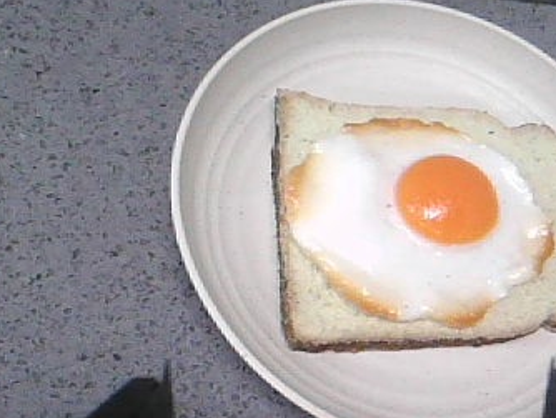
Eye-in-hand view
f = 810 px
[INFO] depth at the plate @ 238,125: 338 mm
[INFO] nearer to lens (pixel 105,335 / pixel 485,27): pixel 105,335
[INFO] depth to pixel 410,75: 368 mm
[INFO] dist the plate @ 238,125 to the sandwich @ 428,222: 88 mm
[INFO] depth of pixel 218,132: 331 mm
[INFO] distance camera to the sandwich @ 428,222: 309 mm
